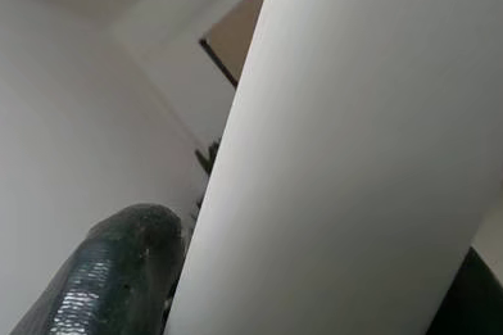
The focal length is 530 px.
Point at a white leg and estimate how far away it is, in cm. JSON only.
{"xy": [365, 161], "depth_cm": 5.7}
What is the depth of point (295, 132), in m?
0.058
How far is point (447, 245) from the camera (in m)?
0.060
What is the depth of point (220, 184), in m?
0.064
